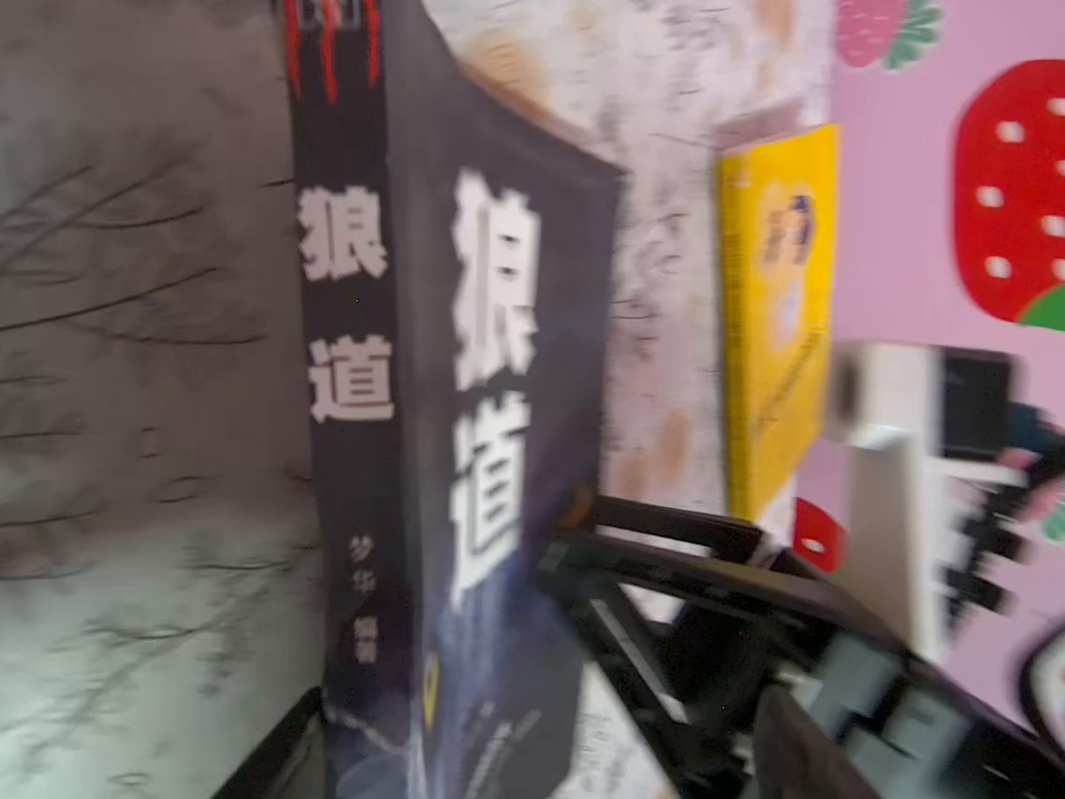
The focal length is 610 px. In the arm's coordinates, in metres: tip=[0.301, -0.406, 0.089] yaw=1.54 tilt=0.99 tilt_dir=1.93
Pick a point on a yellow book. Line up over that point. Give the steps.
Yellow book: pixel (778, 178)
Spot straight below the gripper: (291, 578)
Offset right in the picture ≈ 0.263 m
Offset up in the picture ≈ 0.107 m
Picture right, in the arm's axes = (cos(yaw), sin(yaw)) = (cos(1.54), sin(1.54)) = (0.031, 1.000)
Picture up, in the arm's axes = (-sin(yaw), cos(yaw)) = (-1.000, 0.031)
Move = offset right × picture right + offset up × picture up = 0.263 × (0.031, 1.000) + 0.107 × (-1.000, 0.031) = (-0.099, 0.266) m
Goal = tip + move = (0.301, -0.406) + (-0.099, 0.266) = (0.202, -0.140) m
Length of the move = √((-0.099)² + 0.266²) = 0.284 m
Lined up already (within 0.02 m)? 0.284 ≥ 0.02, so no
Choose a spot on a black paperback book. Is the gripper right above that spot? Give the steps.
Black paperback book: pixel (457, 217)
Spot straight below the gripper: (291, 578)
Offset right in the picture ≈ 0.006 m
Offset up in the picture ≈ 0.072 m
Picture right, in the arm's axes = (cos(yaw), sin(yaw)) = (cos(1.54), sin(1.54)) = (0.031, 1.000)
Picture up, in the arm's axes = (-sin(yaw), cos(yaw)) = (-1.000, 0.031)
Move = offset right × picture right + offset up × picture up = 0.006 × (0.031, 1.000) + 0.072 × (-1.000, 0.031) = (-0.072, 0.008) m
Goal = tip + move = (0.301, -0.406) + (-0.072, 0.008) = (0.229, -0.398) m
Length of the move = √((-0.072)² + 0.008²) = 0.072 m
Lined up (within 0.02 m)? 0.072 ≥ 0.02, so no
